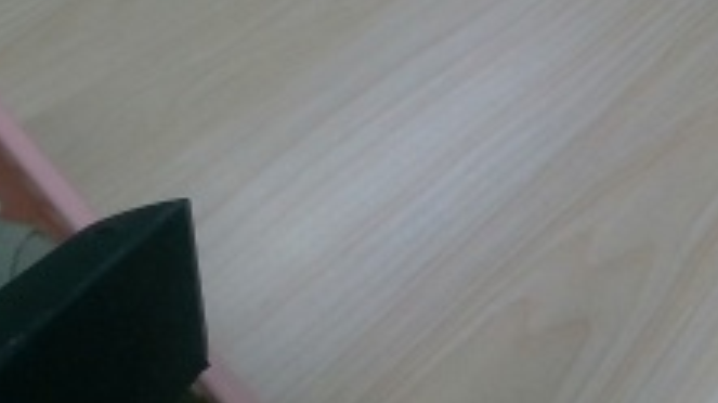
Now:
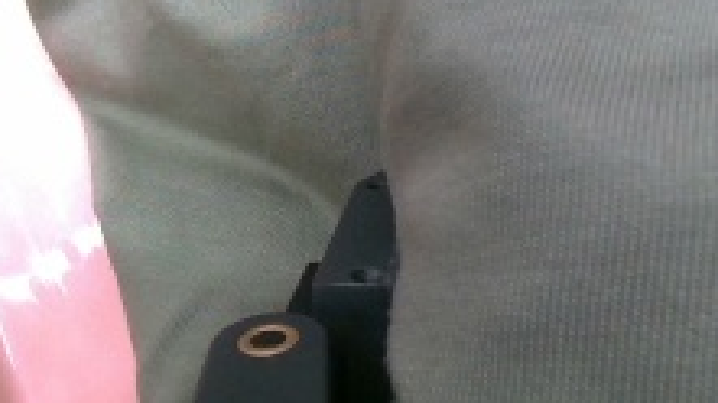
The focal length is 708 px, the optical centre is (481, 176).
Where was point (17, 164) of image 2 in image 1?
out of view
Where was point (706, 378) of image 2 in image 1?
out of view
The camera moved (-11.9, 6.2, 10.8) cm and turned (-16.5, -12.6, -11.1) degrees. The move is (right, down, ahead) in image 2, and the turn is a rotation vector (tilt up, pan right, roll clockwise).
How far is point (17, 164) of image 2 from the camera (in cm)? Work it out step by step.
In image 1: out of view, so can't triangulate
Depth: about 13.2 cm
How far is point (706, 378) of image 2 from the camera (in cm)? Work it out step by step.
In image 1: out of view, so can't triangulate
Depth: about 5.6 cm
